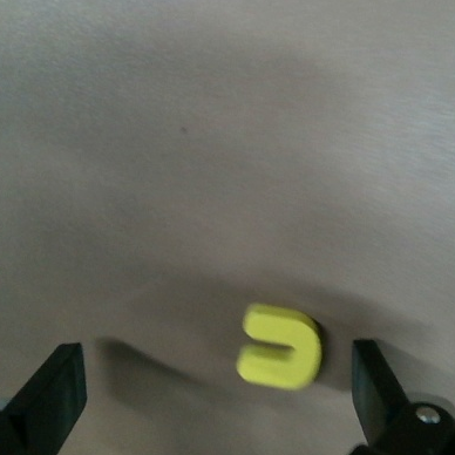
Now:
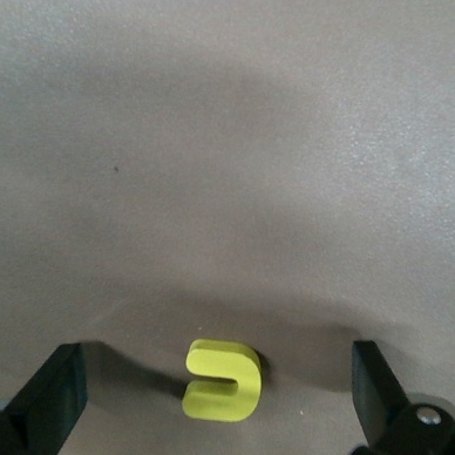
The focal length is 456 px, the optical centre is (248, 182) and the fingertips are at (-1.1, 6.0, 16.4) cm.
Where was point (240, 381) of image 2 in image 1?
[297, 348]
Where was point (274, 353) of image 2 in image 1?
[327, 325]
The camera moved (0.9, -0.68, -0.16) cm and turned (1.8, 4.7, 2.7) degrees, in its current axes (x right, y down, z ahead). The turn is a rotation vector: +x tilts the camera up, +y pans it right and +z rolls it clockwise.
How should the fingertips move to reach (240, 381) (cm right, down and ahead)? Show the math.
Same point in image 1: (297, 348)
Lens distortion: small
Without the rotation = (297, 348) rotated by (-1.8, -4.7, -2.7) degrees = (268, 362)
Parallax in x = 268 - 240 = 28 px
Pixels from centre = 268 - 248 = 20 px
Depth = (focal length * move right - pixels from centre * move ahead) / parallax = (456 * 0.9 - 20 * (-0.16)) / 28 = (410.4 - (-3.2)) / 28 = 413.6 / 28 = 14.8 cm
Right of the camera = (x - centre x) * depth / focal length = (240 - 248) * 14.8 / 456 = -0.3 cm
Down from the camera = (y - centre y) * depth / focal length = (381 - 182) * 14.8 / 456 = 6.5 cm
Offset = (right, down, depth) - fingertips = (-0.3, 6.5, 14.8) - (-1.1, 6.0, 16.4) = (0.8, 0.5, -1.6) cm
If I closed now, would that point be between the fingertips? yes
